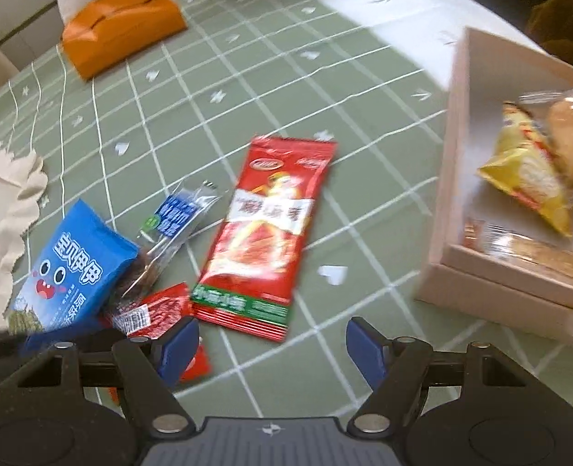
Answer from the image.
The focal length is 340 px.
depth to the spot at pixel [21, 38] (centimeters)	79.9
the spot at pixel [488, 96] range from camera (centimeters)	23.1
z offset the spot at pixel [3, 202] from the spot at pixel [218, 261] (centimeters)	4.8
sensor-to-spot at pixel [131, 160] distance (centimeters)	27.6
